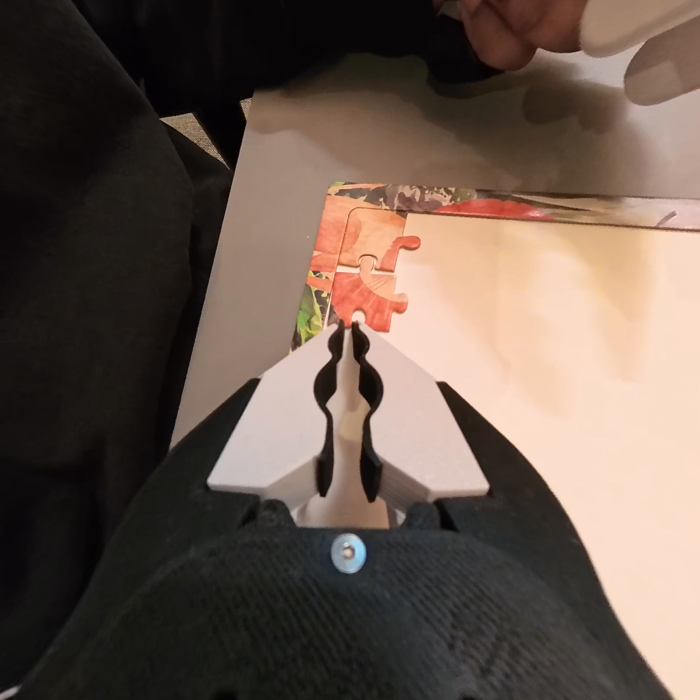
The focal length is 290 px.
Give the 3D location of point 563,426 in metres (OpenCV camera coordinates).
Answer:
(0.094, 0.033, 0.129)

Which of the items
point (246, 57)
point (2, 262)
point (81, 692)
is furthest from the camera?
point (246, 57)

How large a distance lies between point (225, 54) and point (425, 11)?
13.1cm

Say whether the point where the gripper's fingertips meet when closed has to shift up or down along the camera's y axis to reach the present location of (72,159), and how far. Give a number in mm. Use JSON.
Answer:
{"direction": "up", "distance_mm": 73}

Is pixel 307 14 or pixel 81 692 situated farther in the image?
pixel 307 14

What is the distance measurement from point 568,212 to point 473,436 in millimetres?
134

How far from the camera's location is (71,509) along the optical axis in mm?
149

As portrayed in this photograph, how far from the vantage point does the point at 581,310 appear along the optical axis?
13.4 cm

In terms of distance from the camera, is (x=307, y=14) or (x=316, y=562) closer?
(x=316, y=562)

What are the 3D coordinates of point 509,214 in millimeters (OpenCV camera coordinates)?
(81, -69, 149)

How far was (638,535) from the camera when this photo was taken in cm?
11.6

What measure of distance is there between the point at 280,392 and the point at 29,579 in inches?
6.68

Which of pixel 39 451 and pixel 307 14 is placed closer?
pixel 39 451

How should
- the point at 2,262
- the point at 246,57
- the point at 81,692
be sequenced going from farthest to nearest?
the point at 246,57
the point at 2,262
the point at 81,692

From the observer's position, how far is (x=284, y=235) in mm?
178

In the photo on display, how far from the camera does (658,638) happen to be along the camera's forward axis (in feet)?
0.361

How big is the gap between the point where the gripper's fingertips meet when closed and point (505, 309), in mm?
76

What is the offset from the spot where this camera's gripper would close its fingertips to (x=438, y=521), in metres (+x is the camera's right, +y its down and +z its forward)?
(0.017, 0.048, -0.095)

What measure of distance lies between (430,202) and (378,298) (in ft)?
0.196

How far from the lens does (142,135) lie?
157 millimetres

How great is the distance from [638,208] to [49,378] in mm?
280

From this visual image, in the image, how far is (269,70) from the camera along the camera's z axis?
191mm

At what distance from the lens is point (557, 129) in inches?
5.93

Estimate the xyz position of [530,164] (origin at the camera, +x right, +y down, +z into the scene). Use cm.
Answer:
(9.3, -9.5, 15.1)

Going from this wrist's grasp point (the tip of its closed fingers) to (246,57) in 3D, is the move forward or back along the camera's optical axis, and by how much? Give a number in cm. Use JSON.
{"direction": "forward", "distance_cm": 3.5}

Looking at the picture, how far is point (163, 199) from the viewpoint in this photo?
0.533 feet

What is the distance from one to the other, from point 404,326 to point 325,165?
11.3 centimetres
